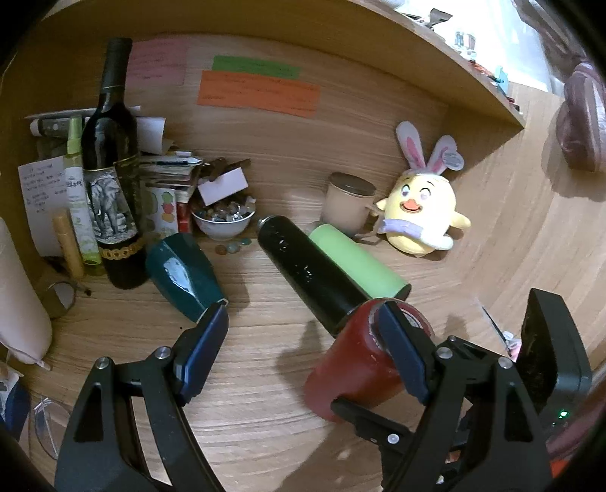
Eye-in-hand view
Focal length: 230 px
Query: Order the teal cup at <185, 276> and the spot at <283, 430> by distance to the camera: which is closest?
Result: The spot at <283, 430>.
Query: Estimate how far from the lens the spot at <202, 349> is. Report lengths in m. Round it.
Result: 0.08 m.
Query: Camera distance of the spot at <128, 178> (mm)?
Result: 181 mm.
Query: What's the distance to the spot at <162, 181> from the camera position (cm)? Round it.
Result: 25 cm.
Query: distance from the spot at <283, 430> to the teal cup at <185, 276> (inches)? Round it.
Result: 7 in.
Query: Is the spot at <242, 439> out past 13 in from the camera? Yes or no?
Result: No.
